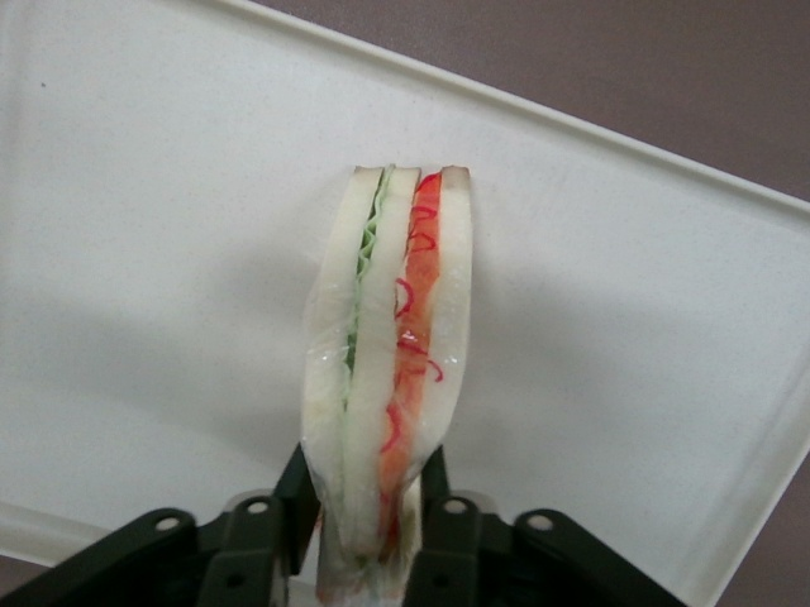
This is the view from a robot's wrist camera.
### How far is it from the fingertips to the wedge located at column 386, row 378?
It's 4.1 cm.

